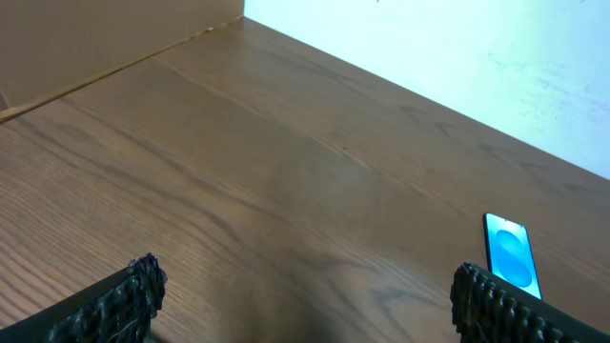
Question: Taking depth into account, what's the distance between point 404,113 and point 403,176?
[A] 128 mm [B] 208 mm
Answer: [B]

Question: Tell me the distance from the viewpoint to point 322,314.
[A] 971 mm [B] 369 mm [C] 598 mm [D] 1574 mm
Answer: [B]

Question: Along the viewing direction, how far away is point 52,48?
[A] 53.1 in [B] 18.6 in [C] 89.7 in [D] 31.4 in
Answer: [B]

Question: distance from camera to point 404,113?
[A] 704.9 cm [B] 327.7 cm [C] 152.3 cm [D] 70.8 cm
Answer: [D]

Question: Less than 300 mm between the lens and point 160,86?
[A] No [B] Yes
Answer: [A]

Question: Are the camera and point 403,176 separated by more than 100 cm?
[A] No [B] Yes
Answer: [A]

